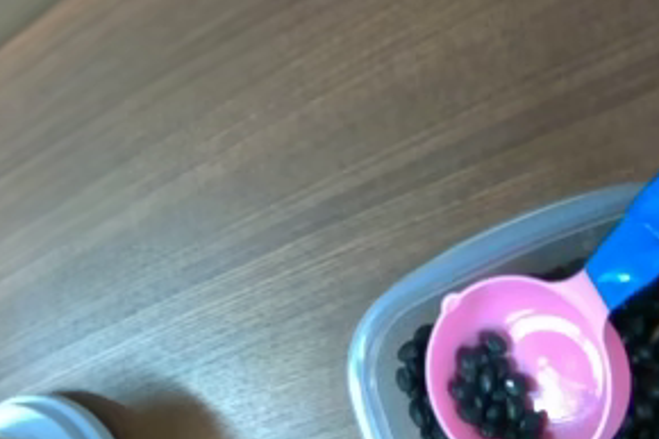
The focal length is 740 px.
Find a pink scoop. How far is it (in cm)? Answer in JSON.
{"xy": [566, 351], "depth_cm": 27.8}
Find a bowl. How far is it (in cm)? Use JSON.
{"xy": [551, 237], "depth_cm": 26.9}
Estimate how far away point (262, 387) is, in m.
0.400
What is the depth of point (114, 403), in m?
0.449
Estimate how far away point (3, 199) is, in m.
0.521
